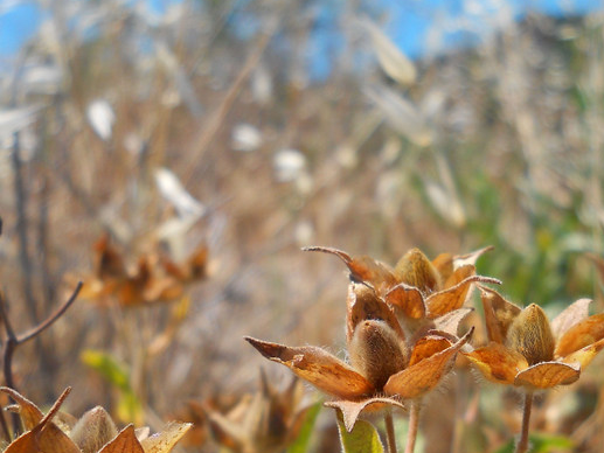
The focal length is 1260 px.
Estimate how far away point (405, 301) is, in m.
0.152
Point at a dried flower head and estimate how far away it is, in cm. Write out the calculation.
Position in the image: (370, 359)
Edge pixels: (258, 352), (455, 356)
Span in the image = √((455 − 258)² + (356 − 352)²) = 197 px
True span ≈ 2.2 cm
Distance from the camera = focal length × true span / span in the image = 1260 × 2.2 / 197 = 14.1 cm
